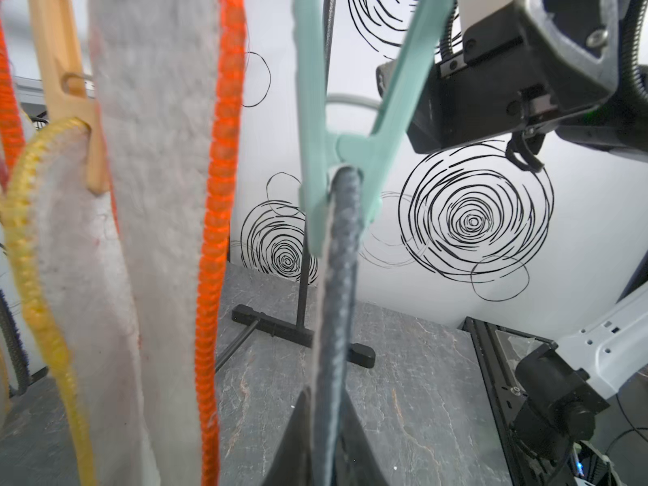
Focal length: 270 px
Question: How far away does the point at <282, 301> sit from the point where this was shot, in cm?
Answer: about 67.4 centimeters

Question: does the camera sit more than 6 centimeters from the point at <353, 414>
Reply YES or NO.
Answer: YES

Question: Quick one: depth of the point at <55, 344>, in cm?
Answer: about 10.2 centimeters

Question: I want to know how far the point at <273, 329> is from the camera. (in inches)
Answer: about 22.3 inches

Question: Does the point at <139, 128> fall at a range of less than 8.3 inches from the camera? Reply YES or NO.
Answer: YES

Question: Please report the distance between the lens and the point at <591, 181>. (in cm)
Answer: about 54.9 centimeters

